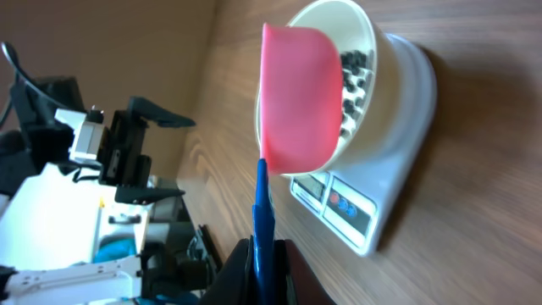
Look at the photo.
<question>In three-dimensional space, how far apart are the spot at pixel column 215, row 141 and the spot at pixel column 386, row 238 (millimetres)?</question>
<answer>Approximately 543mm</answer>
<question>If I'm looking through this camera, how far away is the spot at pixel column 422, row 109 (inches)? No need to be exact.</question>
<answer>Approximately 9in</answer>
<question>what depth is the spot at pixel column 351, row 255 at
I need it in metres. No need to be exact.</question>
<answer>Approximately 0.31m</answer>
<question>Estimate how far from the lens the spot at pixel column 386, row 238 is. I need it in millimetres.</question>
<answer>Approximately 277mm</answer>
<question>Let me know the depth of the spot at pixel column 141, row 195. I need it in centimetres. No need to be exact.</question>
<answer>Approximately 34cm</answer>
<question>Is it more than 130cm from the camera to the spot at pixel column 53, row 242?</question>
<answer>Yes</answer>
